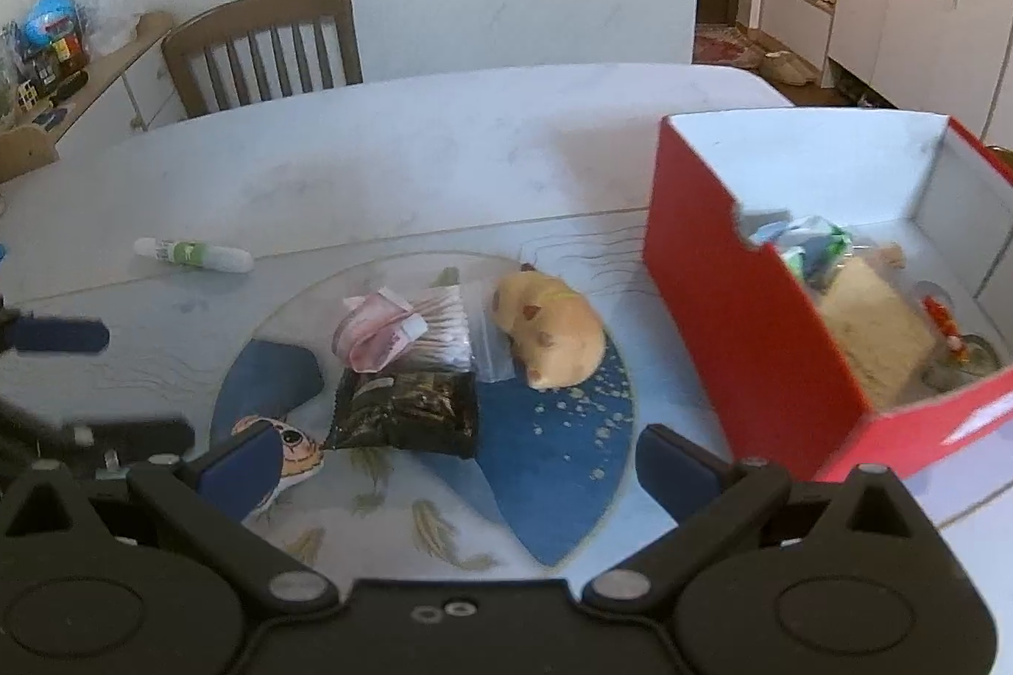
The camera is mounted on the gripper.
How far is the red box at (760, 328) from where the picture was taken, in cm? approximately 20.5 cm
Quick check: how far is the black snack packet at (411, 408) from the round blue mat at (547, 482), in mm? approximately 72 mm
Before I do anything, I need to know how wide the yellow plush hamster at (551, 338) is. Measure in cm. approximately 4.6 cm
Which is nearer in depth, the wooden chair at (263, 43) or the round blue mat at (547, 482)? the round blue mat
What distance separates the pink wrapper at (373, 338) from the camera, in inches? approximately 10.5 in
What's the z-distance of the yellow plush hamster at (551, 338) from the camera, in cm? approximately 24.9 cm
